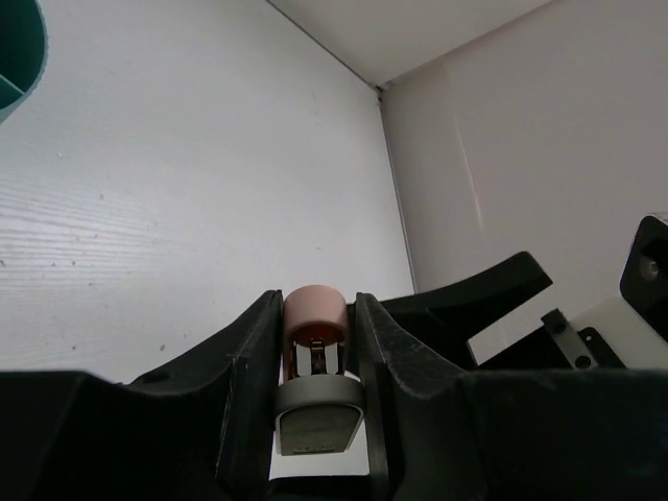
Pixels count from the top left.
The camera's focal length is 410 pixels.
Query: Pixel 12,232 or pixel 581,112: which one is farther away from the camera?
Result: Pixel 581,112
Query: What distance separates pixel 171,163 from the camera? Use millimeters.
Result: 397 mm
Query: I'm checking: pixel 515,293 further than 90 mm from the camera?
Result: Yep
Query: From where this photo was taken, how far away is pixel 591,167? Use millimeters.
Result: 708 mm
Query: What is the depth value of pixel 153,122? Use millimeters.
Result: 390 mm
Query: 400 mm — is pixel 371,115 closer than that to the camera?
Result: Nope
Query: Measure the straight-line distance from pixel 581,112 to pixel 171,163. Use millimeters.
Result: 696 mm
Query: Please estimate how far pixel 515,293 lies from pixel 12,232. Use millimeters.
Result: 316 mm
